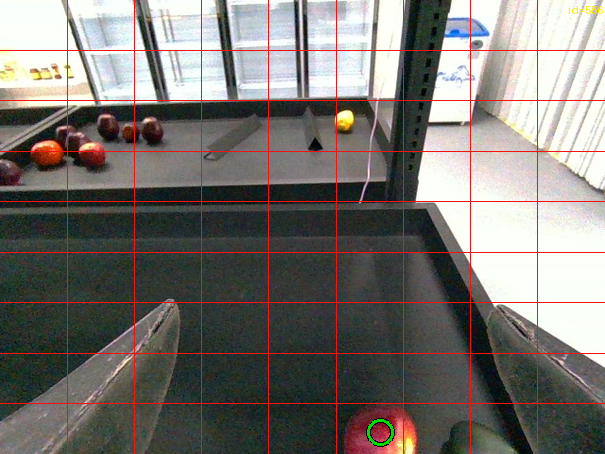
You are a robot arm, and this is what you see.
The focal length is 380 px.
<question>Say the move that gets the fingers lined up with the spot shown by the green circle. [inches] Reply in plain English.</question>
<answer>About 3.0 inches to the right and 12.7 inches down.</answer>
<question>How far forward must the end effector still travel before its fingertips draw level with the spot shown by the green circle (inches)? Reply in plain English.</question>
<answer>Estimated 6.6 inches.</answer>
